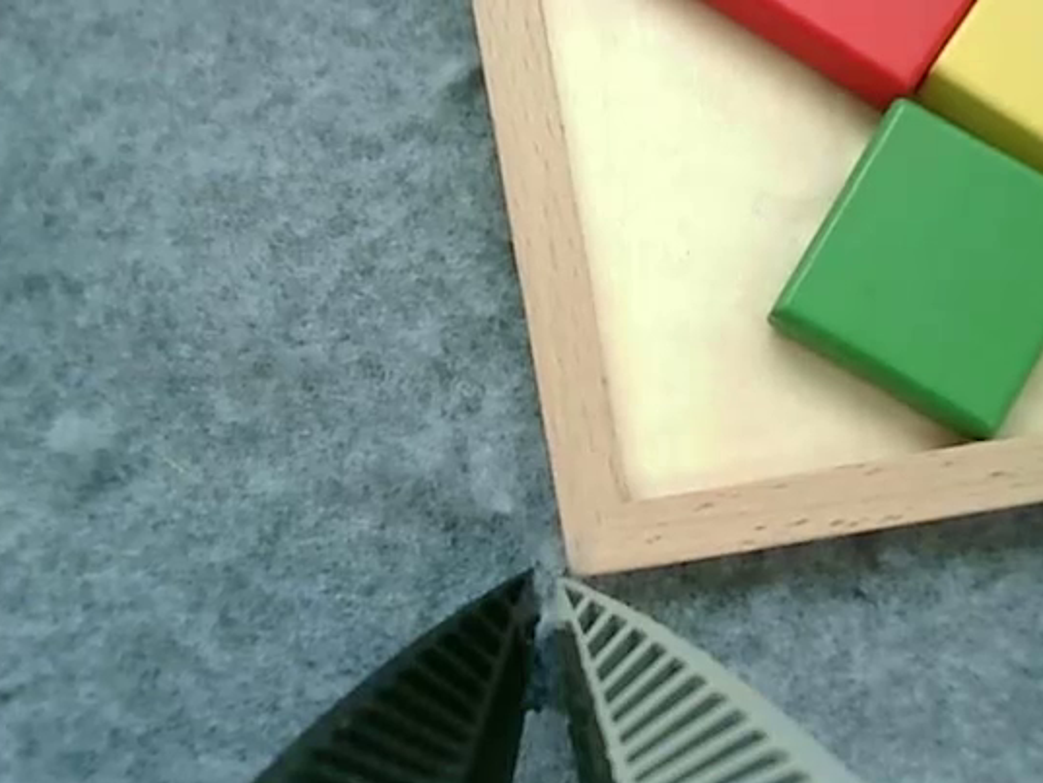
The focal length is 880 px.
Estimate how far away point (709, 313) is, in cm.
12.9
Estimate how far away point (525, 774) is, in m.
0.130
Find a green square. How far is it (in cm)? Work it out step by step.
Position in the image: (939, 276)
Endpoints: (879, 383), (1007, 156)
Apparent size = sqrt((1007 - 879)^2 + (383 - 156)^2) = 261 px
Actual size: about 3.5 cm
Depth = focal length * actual size / apparent size = 880 * 3.5 / 261 = 11.8 cm
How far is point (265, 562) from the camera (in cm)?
13.5
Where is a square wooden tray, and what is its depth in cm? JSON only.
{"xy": [676, 156], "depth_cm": 13.1}
